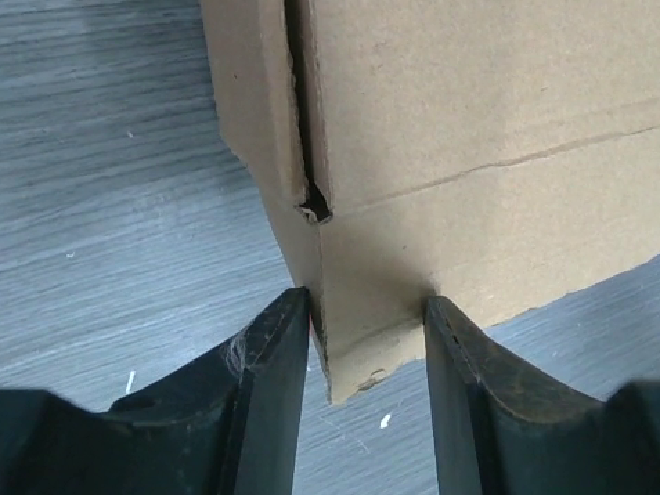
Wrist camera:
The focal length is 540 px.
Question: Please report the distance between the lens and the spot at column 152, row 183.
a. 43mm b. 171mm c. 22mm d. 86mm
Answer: b

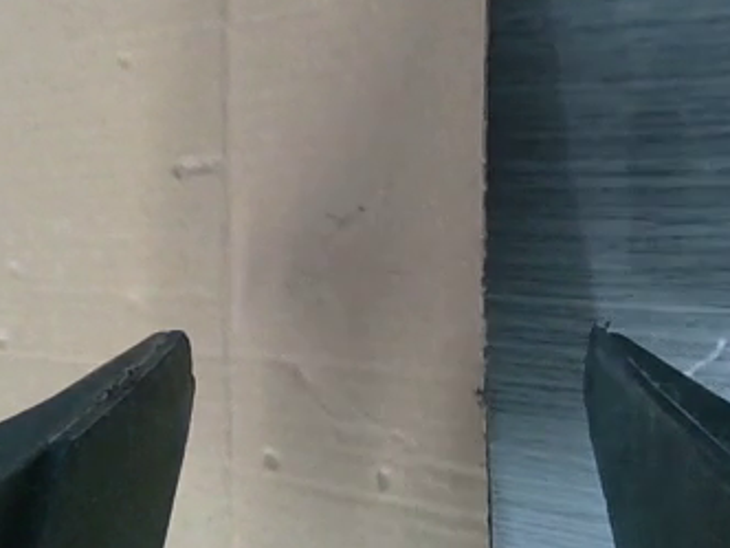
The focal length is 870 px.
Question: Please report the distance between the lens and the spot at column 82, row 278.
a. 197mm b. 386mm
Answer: a

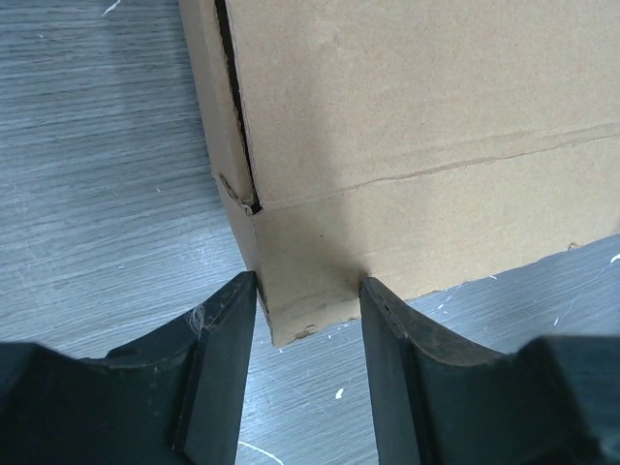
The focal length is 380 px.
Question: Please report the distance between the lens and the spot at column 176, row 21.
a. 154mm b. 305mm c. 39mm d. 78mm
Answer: a

